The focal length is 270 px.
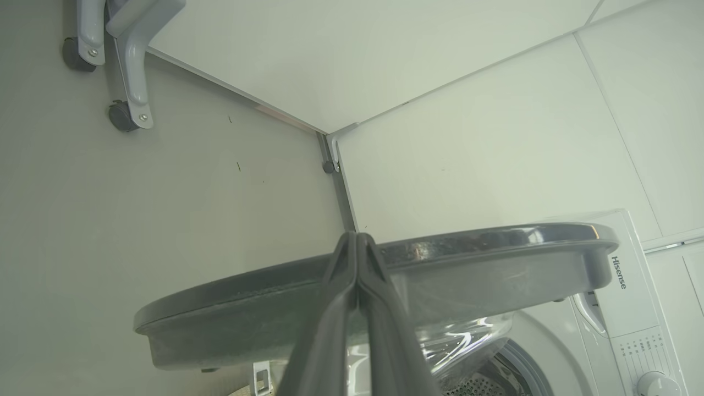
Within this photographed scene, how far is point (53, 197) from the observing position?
0.395 m

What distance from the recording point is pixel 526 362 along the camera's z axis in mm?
473

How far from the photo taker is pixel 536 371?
47.0cm
